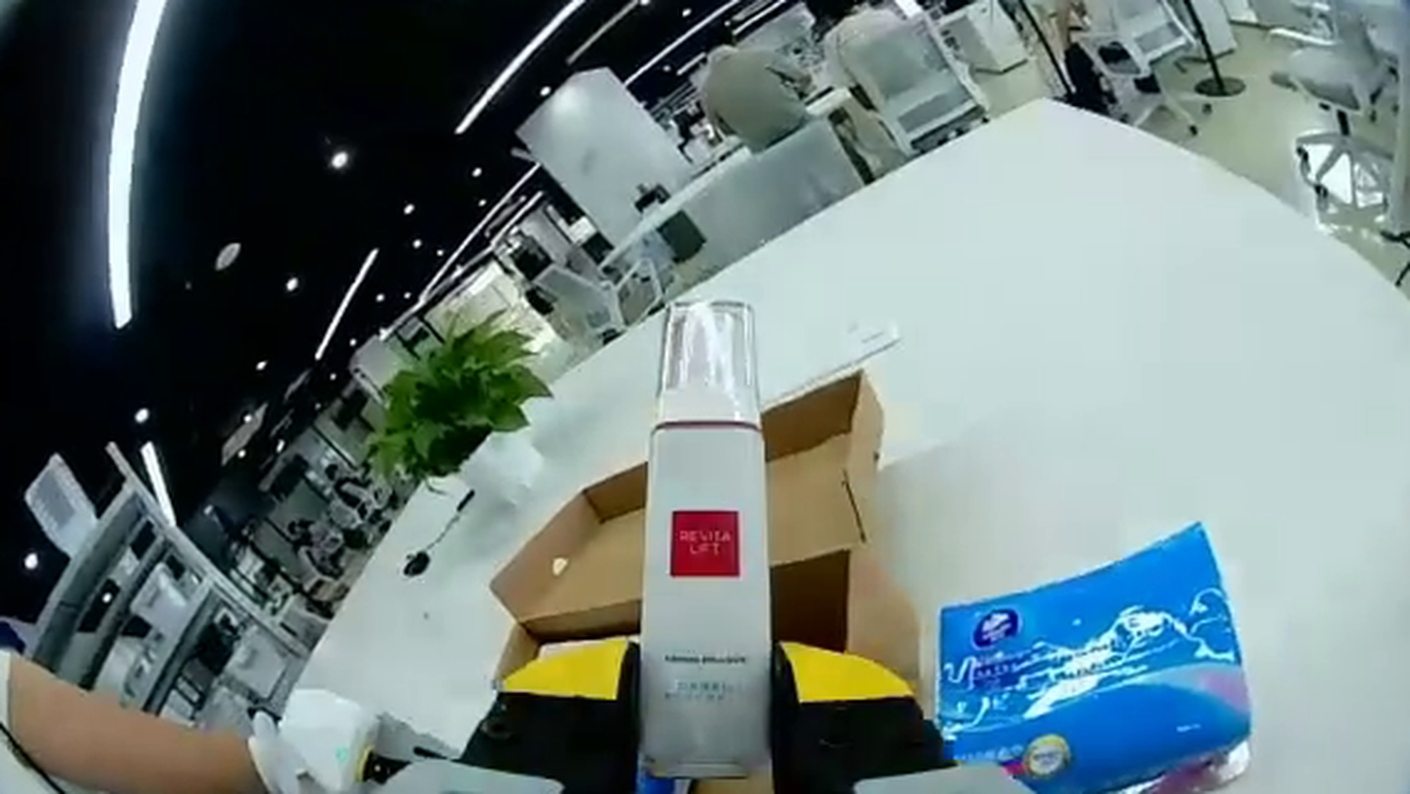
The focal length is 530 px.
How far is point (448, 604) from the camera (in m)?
0.81
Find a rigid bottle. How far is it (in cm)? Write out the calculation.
Location: (706, 552)
Opposite edges: (646, 538), (765, 538)
Apparent span = 765 - 646 = 119 px
True span ≈ 2.6 cm
Distance from the camera = focal length · true span / apparent span = 530 · 2.6 / 119 = 11.6 cm
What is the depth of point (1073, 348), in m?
0.33
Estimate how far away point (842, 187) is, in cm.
117.9
